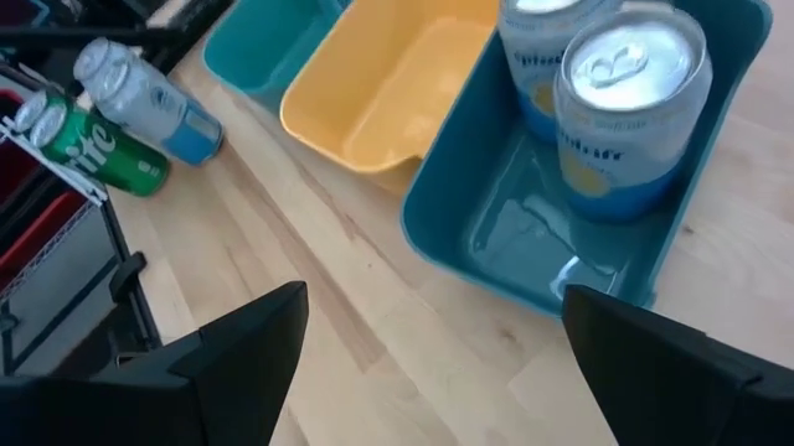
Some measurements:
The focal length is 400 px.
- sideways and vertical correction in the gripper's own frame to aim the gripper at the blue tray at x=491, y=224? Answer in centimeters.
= 5.9 to the right; 4.9 down
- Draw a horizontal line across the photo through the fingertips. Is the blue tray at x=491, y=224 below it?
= no
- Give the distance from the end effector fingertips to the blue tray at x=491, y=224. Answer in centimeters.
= 20.2
